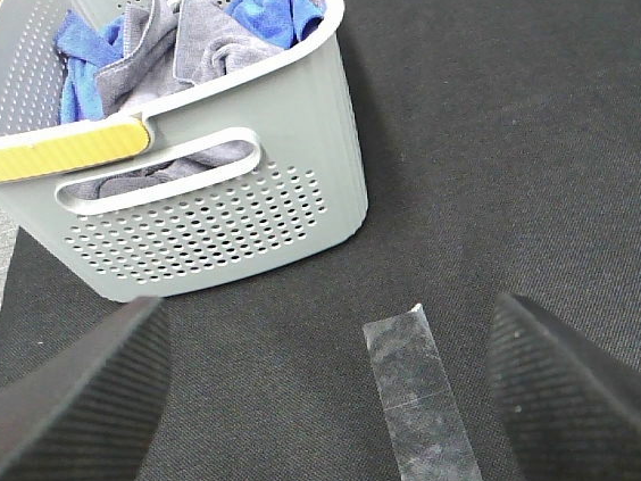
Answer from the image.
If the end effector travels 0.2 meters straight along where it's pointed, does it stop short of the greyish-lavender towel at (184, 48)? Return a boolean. true
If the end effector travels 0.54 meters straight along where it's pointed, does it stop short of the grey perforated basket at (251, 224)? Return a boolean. false
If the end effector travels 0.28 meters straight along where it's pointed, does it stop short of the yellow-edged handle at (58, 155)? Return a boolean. false
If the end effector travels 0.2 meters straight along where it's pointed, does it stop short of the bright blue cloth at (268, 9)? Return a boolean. true
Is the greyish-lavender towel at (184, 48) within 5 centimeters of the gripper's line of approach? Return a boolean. false
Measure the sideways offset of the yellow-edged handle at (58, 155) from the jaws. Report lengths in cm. left by 14.0 centimeters
